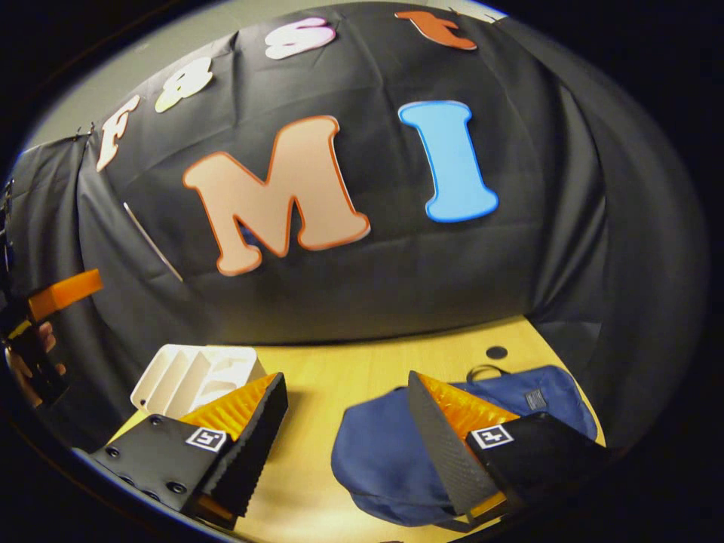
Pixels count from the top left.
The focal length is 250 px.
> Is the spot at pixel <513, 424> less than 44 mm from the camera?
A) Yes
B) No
B) No
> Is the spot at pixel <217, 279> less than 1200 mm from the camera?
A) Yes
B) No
A) Yes
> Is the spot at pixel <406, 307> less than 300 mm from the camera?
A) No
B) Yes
A) No
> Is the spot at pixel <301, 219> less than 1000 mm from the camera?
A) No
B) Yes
B) Yes
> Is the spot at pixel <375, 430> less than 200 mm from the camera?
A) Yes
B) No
B) No
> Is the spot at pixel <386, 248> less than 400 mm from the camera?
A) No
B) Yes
A) No
